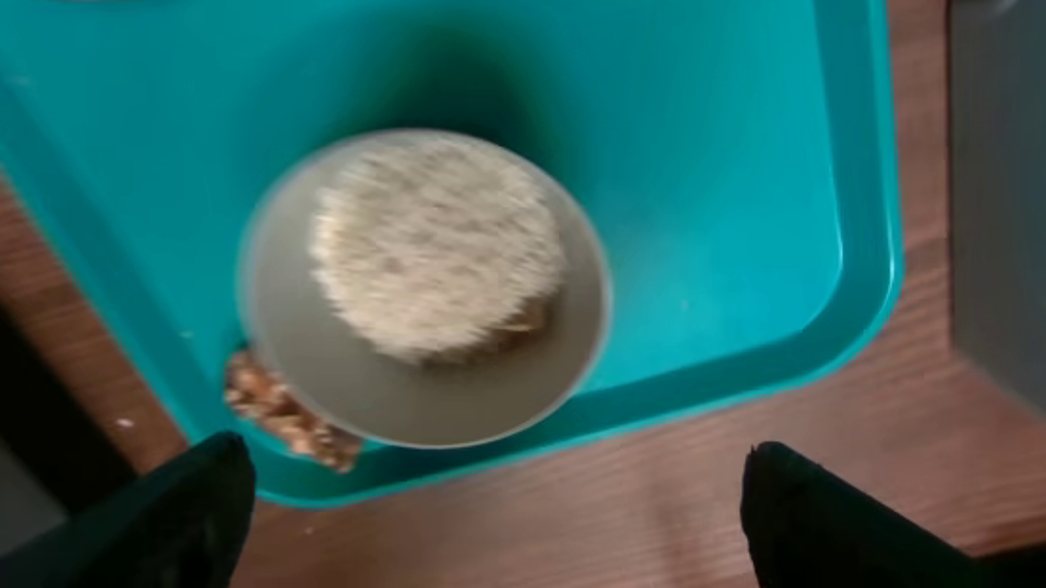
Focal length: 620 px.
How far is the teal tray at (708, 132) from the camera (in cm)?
22.6
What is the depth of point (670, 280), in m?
0.252
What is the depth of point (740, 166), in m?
0.232
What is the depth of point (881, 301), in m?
0.238
